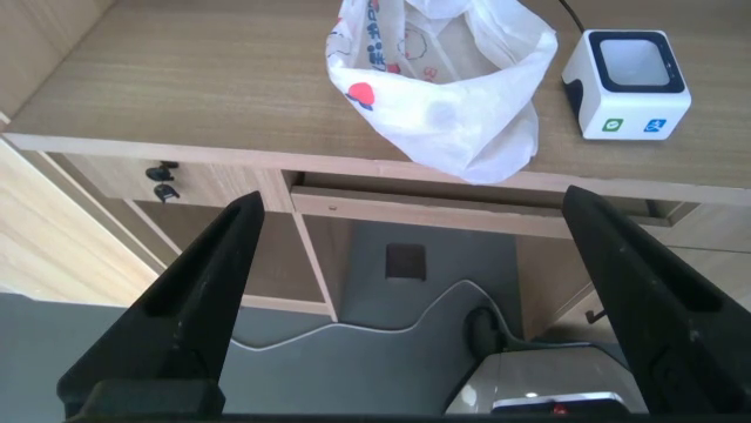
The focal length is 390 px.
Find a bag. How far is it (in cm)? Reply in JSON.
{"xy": [445, 71], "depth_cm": 51.2}
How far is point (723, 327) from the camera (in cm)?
7.7
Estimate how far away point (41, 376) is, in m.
1.012
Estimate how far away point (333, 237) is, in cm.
88.4
